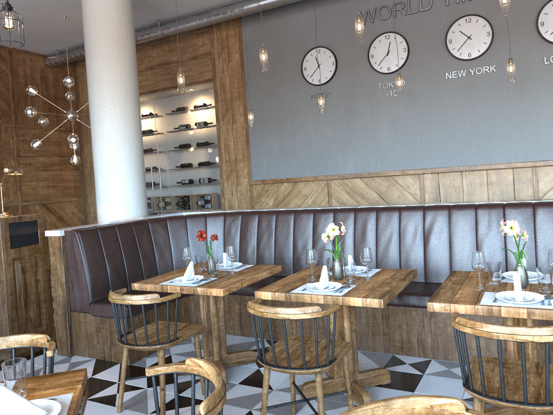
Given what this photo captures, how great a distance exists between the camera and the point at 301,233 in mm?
4749

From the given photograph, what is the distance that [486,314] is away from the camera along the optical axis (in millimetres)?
2431

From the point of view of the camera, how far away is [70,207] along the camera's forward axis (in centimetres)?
923

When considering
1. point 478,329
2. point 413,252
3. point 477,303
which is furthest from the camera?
point 413,252

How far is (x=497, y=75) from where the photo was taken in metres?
5.85

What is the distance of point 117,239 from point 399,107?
158 inches

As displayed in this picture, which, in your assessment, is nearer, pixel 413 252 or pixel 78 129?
pixel 413 252

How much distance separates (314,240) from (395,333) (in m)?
1.20

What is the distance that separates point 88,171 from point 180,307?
18.9 feet

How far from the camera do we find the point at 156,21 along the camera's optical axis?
7.55 meters

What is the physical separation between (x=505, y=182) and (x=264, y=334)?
3.53 metres

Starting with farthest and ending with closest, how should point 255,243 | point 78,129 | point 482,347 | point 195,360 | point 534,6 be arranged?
point 78,129 > point 534,6 > point 255,243 > point 482,347 > point 195,360

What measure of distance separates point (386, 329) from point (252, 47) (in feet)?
16.7

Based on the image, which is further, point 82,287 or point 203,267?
point 82,287

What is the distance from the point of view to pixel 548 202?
378 cm

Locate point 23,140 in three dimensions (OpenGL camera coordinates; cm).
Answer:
(-448, 83, -847)

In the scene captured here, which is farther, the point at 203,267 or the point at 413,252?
the point at 413,252

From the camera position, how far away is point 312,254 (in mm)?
3270

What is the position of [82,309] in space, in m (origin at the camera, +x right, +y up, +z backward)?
(-1.72, -1.09, -4.26)

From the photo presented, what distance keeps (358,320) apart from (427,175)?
2.94 metres

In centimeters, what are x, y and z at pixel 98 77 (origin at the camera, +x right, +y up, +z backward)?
(-208, 129, -560)

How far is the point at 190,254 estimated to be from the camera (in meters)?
3.82

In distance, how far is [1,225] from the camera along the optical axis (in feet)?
14.2
